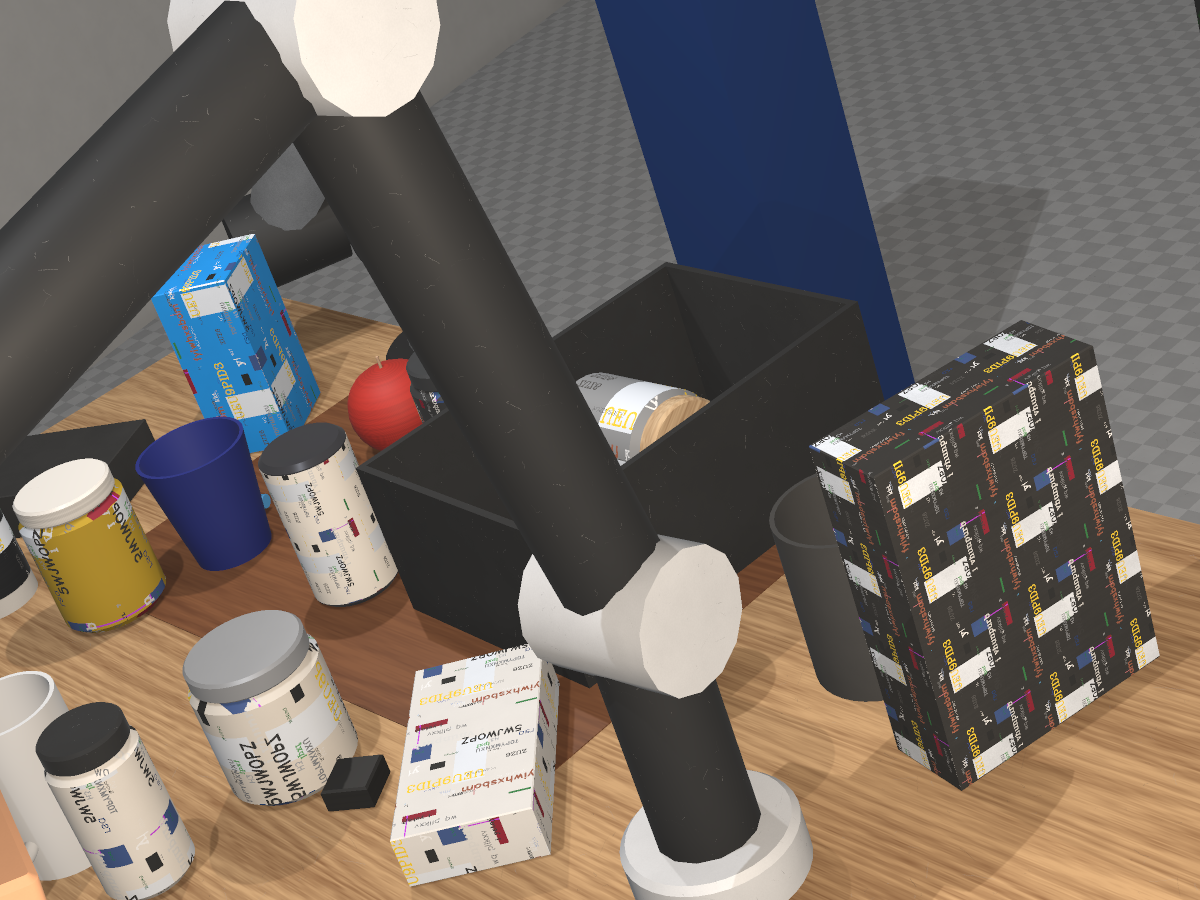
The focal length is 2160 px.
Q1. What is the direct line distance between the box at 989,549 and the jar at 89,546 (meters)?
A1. 0.74 m

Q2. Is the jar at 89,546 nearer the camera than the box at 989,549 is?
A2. no

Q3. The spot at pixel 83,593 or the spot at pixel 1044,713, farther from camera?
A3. the spot at pixel 83,593

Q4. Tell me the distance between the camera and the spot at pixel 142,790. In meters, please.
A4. 1.30 m

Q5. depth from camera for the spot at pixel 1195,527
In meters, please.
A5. 1.34 m

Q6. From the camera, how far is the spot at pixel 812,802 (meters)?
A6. 1.22 m

